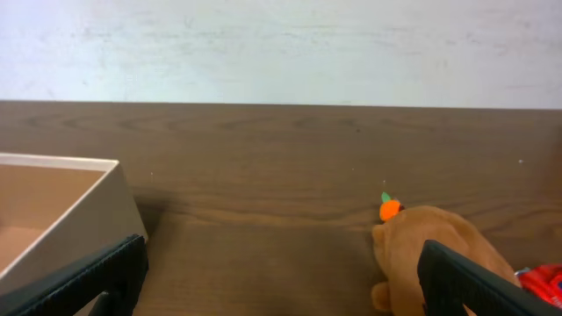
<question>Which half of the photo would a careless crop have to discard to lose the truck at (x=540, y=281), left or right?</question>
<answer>right</answer>
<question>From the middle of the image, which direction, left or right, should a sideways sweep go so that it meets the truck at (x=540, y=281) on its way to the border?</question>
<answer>right</answer>
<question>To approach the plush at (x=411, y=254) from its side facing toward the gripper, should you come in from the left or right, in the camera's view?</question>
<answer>left</answer>
